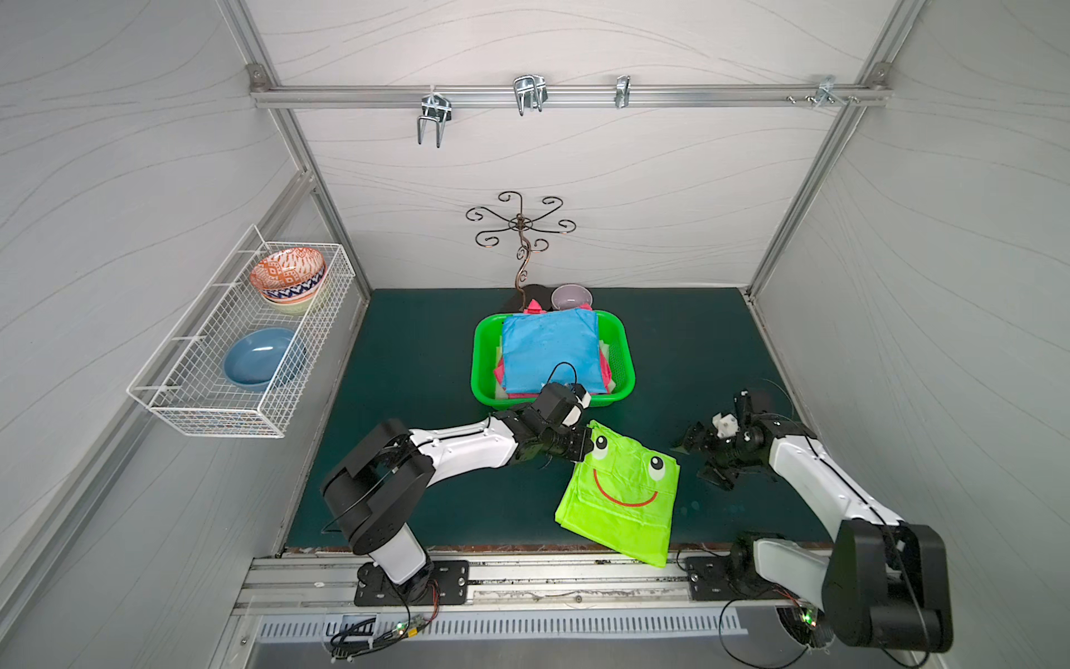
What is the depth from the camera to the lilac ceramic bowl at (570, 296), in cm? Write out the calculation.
Edge pixels: (549, 296), (592, 296)
Real size: about 12.1 cm
Size in the image = 592 - 549 = 43 px
Focal length: about 410 px
Depth = focal length * real size / size in the image = 410 * 12.1 / 43 = 115.4 cm
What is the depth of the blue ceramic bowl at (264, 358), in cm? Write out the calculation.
Edge pixels: (223, 358), (304, 358)
Real size: about 13.6 cm
Size in the image = 304 - 223 = 81 px
Depth = focal length * real size / size in the image = 410 * 13.6 / 81 = 68.8 cm
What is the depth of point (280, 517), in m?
0.86
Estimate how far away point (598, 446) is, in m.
0.87
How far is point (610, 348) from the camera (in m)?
1.07
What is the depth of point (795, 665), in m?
0.66
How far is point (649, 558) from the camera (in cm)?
77.9
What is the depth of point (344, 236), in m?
1.08
